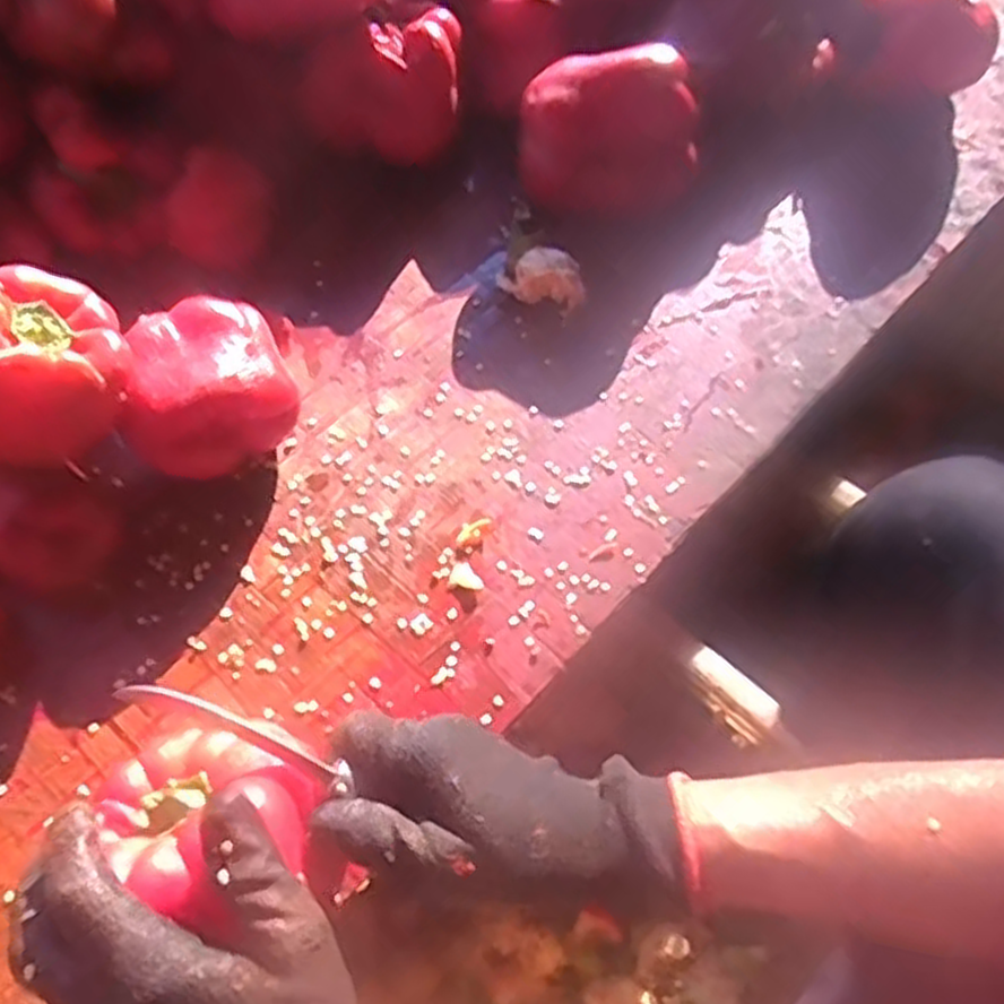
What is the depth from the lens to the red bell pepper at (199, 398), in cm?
48.2
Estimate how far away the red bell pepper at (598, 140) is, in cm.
55.8
